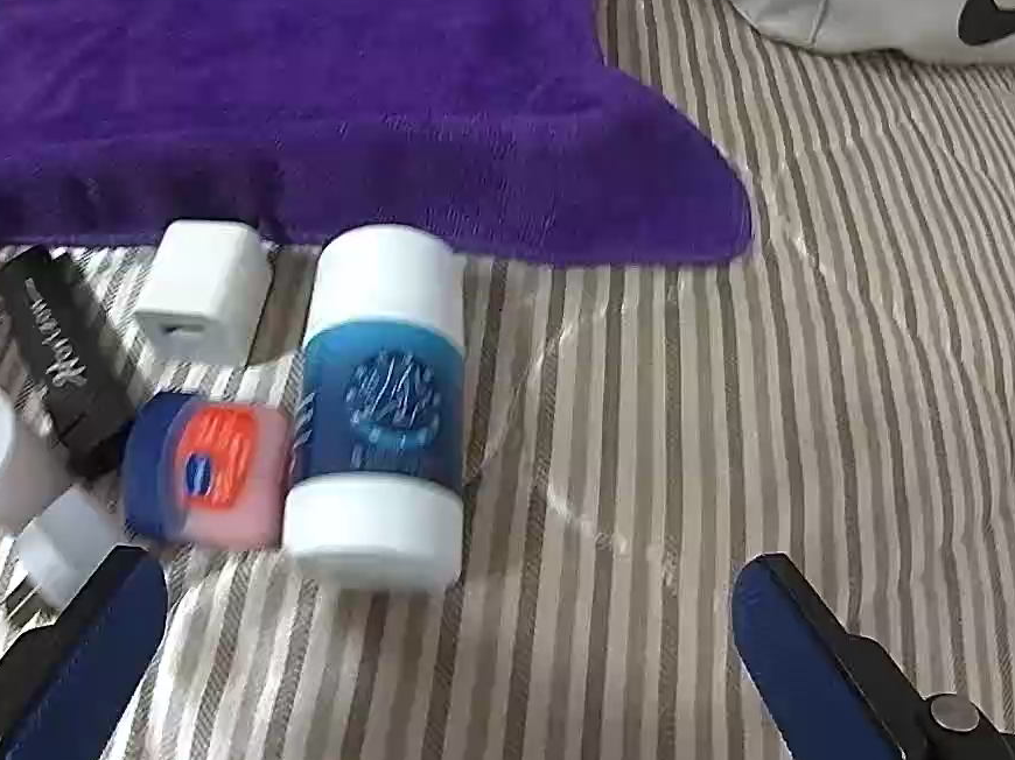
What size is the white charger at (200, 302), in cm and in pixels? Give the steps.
True span ≈ 3.7 cm
Opposite edges: (184, 360), (223, 222)
Apparent span = √((223 − 184)² + (360 − 222)²) = 143 px
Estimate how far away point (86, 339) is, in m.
0.177
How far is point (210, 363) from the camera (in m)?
0.180
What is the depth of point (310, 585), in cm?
15.2
